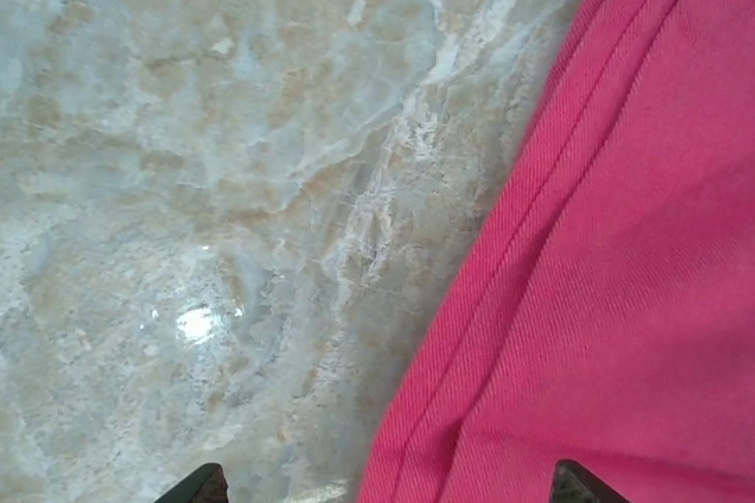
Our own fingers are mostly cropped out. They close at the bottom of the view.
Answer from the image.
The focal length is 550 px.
Q: Determine whether the pants located at [634, 284] is positioned to the right of the gripper in the frame. Answer yes or no.
A: Yes
Q: How far ahead of the fingertips is the pants located at [634, 284], measured along the gripper's pointing direction?
A: 0.115 m
